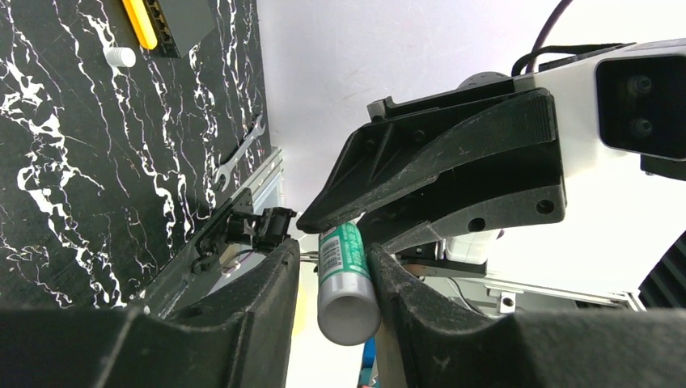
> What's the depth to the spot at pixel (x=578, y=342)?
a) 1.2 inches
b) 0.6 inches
a
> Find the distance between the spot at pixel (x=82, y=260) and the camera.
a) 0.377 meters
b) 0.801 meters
a
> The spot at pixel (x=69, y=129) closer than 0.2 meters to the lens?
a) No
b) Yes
a
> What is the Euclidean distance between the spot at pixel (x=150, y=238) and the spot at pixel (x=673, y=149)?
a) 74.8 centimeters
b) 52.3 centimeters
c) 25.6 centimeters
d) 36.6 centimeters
b
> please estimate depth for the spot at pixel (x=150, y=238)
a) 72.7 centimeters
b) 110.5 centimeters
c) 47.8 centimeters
c
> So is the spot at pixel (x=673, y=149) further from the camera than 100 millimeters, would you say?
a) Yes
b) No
a
